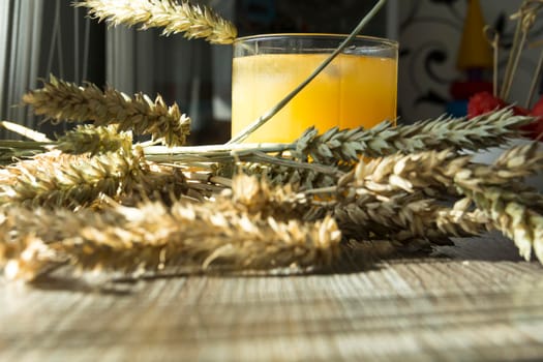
Tell me the distance from the viewpoint to the glass rim at (315, 37). (in inches) Reply in plain English.
The camera is separated from the glass rim at (315, 37) by 18.7 in.
Tell me how long the glass rim at (315, 37) is, end to end. (in inches) Reply in plain English.
End to end, the glass rim at (315, 37) spans about 3.2 in.
what depth is the glass of juice at (323, 96) at
(in inches) Reply in plain English.
Measured from the camera, the glass of juice at (323, 96) is 19.0 in away.
